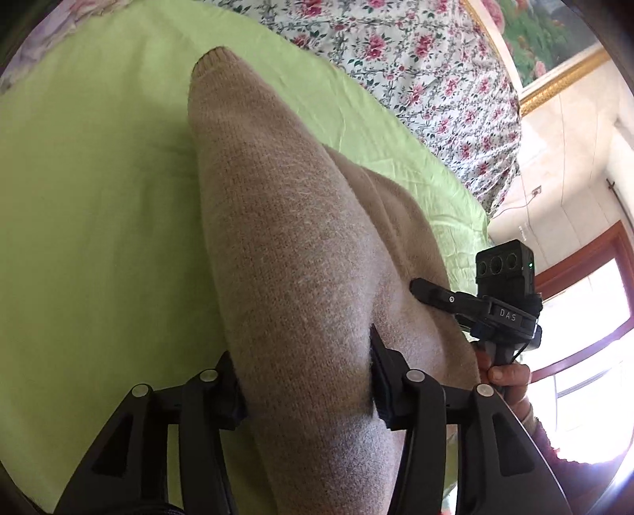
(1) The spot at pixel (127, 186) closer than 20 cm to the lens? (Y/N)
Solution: Y.
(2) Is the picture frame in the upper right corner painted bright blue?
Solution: No, the picture frame is gold-coloured.
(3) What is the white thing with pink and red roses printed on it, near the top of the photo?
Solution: A piece of floral fabric
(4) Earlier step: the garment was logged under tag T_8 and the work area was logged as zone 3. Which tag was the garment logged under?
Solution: T_8
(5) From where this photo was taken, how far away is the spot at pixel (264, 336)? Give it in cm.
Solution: 7.7
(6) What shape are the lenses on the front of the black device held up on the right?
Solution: The lenses are round.
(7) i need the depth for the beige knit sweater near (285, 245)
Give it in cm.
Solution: 8.7
